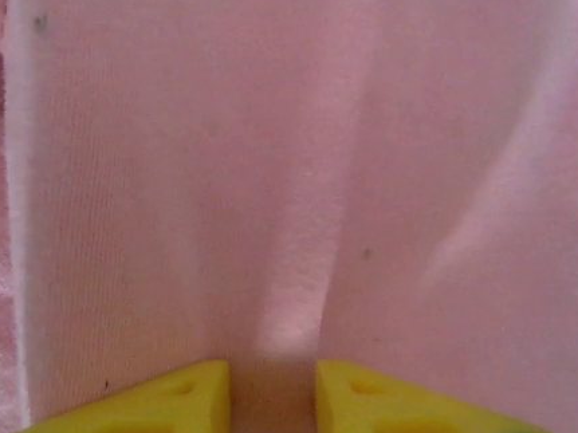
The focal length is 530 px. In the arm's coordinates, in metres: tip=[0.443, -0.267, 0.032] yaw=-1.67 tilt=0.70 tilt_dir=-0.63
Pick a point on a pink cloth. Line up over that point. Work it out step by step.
Pink cloth: pixel (369, 114)
Spot straight below the gripper: (270, 388)
Error right in the image: about 0.021 m
Error up in the image: about 0.051 m
Image right, in the arm's axes = (cos(yaw), sin(yaw)) = (cos(-1.67), sin(-1.67)) = (-0.099, -0.995)
Image up, in the arm's axes = (-sin(yaw), cos(yaw)) = (0.995, -0.099)
Move = error right * image right + error up * image up = 0.021 * (-0.099, -0.995) + 0.051 * (0.995, -0.099) = (0.049, -0.026) m
New position = tip + move = (0.443, -0.267) + (0.049, -0.026) = (0.492, -0.293) m
Length of the move = sqrt(0.049^2 + (-0.026)^2) = 0.055 m
Lined up already (within 0.02 m)? 0.055 >= 0.02, so no
